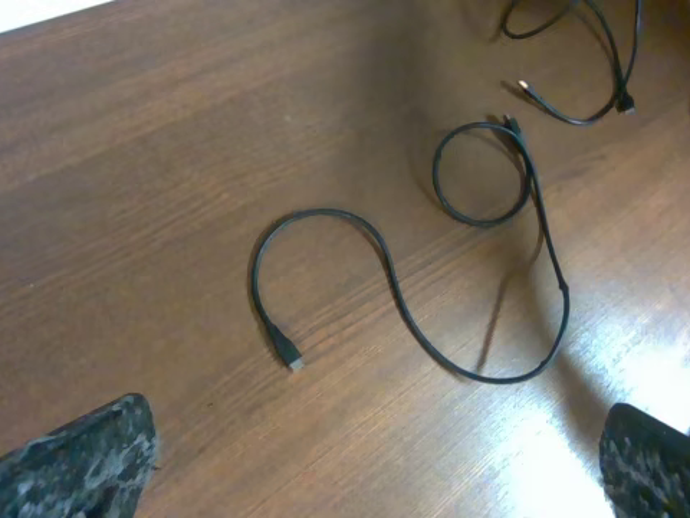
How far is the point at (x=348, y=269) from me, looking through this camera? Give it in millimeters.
About 460 millimeters.
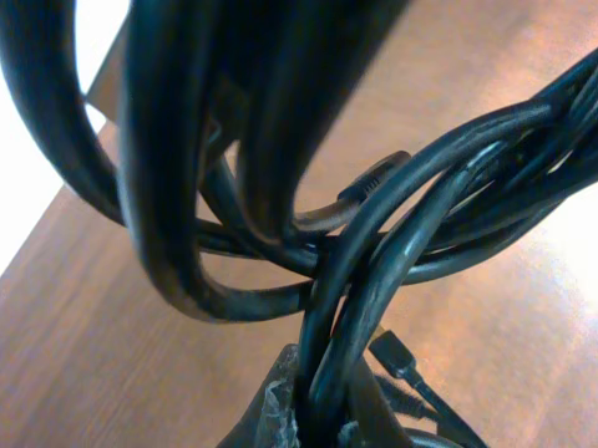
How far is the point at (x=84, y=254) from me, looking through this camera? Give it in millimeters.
About 503 millimeters.
